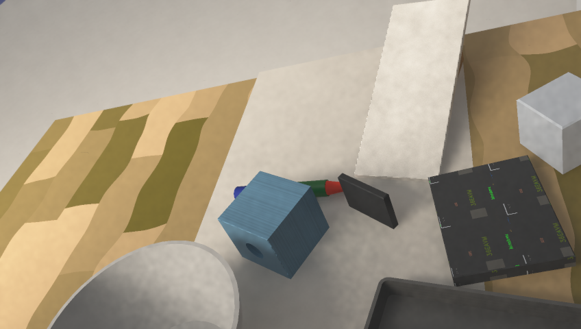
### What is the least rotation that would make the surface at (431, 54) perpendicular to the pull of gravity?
20°

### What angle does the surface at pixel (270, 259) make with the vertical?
0°

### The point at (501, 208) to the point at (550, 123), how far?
0.077 metres

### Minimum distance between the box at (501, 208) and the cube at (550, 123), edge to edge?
0.012 metres

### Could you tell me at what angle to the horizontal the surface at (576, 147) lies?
90°

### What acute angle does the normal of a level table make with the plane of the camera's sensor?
38°

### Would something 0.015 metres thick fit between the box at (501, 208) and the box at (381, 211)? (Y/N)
Y

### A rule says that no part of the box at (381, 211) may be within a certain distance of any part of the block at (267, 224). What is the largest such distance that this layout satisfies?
0.028 metres

